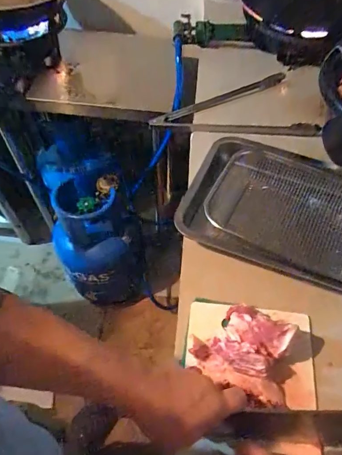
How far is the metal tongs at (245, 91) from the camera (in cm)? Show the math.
Edges: (149, 121), (322, 130)
True span ≈ 40.5 cm
Apparent span = √((322 - 149)² + (130 - 121)²) = 173 px
Focal length ≈ 350 px
Depth = focal length · true span / apparent span = 350 · 40.5 / 173 = 81.9 cm
